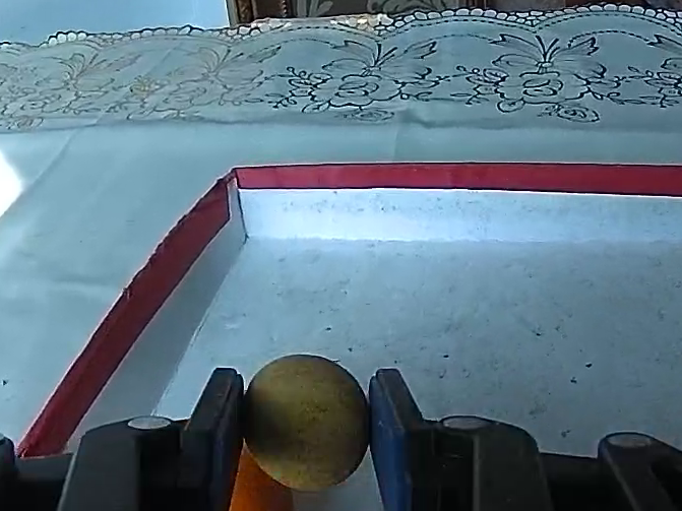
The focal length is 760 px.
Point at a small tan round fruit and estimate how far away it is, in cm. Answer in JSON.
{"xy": [304, 425], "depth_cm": 14.3}
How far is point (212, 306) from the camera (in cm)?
29.8
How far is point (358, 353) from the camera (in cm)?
26.6
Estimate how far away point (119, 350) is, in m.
0.24
